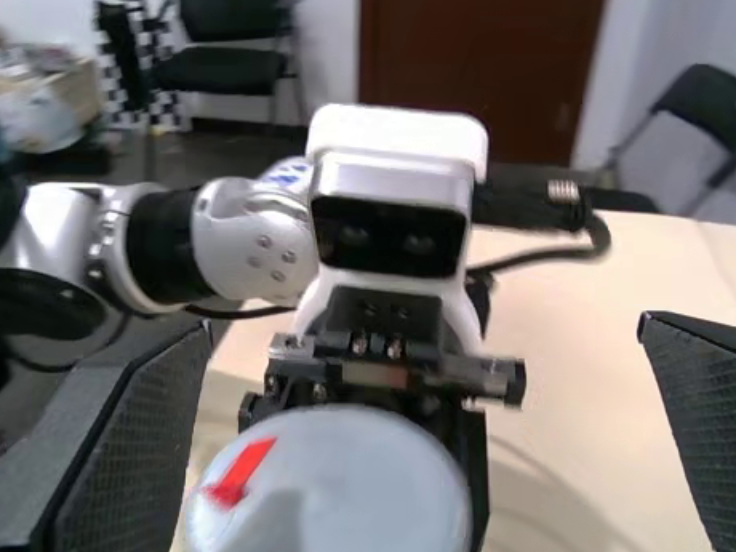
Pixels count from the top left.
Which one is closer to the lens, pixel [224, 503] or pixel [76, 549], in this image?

Pixel [76, 549].

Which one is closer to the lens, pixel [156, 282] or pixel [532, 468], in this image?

Pixel [156, 282].

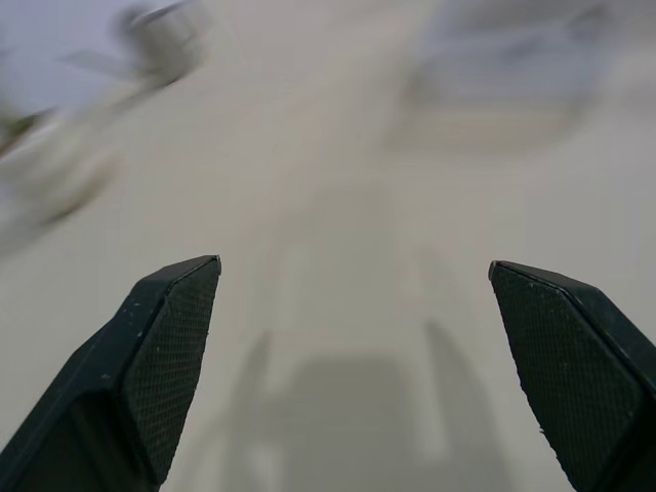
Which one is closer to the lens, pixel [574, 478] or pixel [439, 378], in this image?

Pixel [574, 478].

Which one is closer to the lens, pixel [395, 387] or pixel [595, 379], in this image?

Pixel [595, 379].

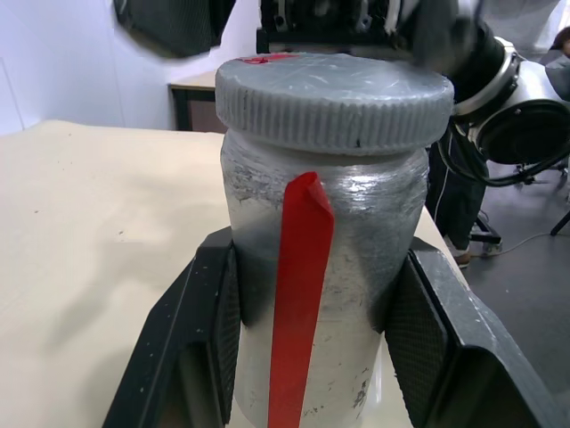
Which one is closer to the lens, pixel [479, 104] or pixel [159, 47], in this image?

Pixel [159, 47].

